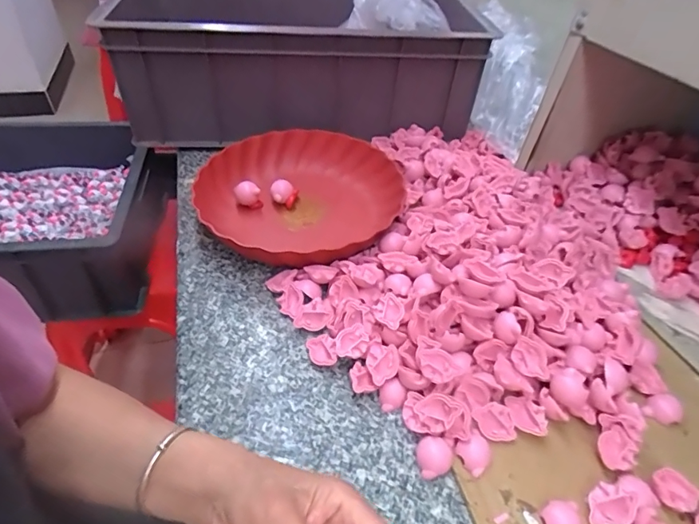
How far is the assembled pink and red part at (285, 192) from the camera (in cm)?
56.6
